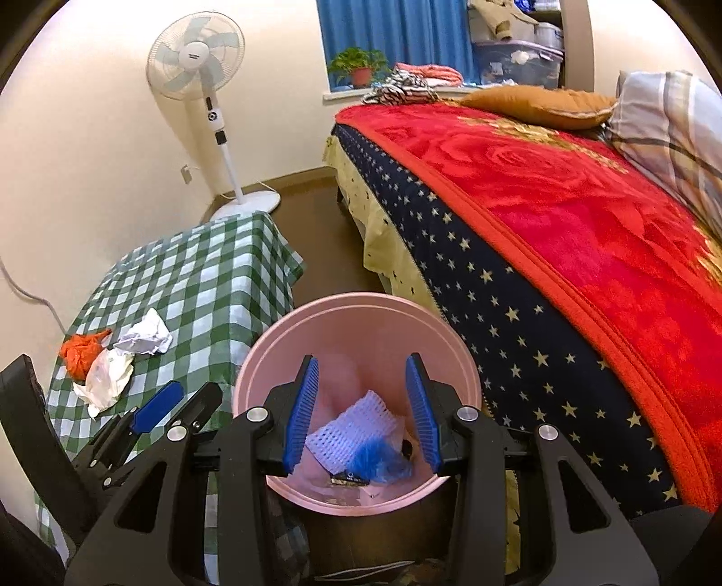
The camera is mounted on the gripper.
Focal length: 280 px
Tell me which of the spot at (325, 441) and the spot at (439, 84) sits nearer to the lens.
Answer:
the spot at (325, 441)
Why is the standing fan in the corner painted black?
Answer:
The standing fan isn't black; it is white with pale grey-blue blades.
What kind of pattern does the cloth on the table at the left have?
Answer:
It has a green and white checkered pattern.
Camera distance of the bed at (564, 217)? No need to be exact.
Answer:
approx. 187 mm
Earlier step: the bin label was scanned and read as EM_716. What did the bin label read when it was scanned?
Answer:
EM_716
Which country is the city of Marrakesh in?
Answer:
Marrakesh is in Morocco.
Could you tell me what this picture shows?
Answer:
A robot's or hand-held gripper's black and blue fingers are over a pink basin holding a few items, between a cloth-covered table and a bed with a red blanket, with a fan and a potted plant in the background.
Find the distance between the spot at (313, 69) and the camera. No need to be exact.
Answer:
approx. 1073 mm
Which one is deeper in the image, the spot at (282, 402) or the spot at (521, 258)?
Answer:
the spot at (521, 258)
